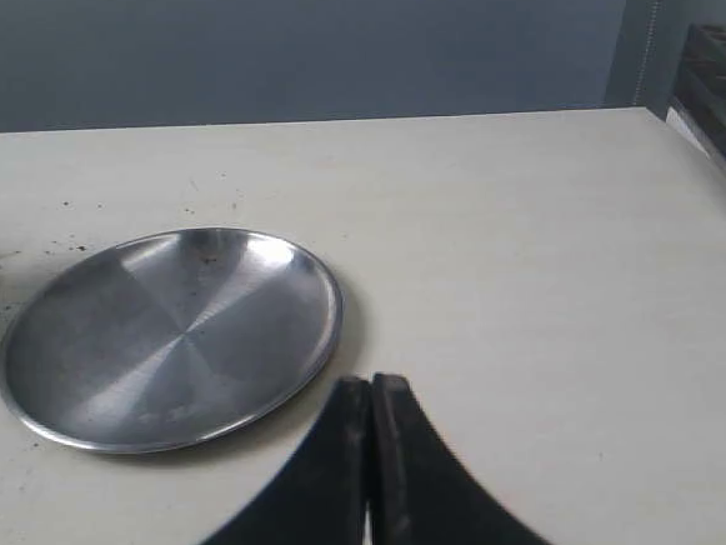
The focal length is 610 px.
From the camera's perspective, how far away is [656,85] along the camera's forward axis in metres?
0.958

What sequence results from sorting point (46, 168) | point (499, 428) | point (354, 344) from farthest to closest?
point (46, 168), point (354, 344), point (499, 428)

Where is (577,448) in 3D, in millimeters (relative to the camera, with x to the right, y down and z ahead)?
(112, 91, 323)

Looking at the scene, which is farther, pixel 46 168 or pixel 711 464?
pixel 46 168

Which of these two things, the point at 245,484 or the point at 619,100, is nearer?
the point at 245,484

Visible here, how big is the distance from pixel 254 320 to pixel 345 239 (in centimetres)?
11.4

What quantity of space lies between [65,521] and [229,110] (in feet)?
2.564

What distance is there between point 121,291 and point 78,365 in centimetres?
6.8

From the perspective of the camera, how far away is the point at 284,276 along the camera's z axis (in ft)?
1.415

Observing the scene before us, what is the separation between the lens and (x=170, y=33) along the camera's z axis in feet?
2.973

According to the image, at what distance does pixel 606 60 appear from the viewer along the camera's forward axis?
3.166 feet

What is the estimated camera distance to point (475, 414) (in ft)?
1.121

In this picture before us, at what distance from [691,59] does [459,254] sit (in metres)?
0.349

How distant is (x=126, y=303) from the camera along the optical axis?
41.8cm

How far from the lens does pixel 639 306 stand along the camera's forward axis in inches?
16.21

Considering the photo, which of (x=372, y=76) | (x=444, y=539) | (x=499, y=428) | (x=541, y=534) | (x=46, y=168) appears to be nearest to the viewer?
(x=444, y=539)

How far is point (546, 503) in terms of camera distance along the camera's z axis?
0.978ft

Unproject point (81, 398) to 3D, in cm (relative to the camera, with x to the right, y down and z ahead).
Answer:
(-15.7, 7.0, 35.2)

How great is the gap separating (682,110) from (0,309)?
62.9cm

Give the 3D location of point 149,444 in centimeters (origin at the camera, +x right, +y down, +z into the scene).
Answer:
(-10.6, 8.5, 31.4)

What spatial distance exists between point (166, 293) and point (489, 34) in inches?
27.90

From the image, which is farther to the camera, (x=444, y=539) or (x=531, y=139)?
(x=531, y=139)

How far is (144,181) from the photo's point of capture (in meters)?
0.564
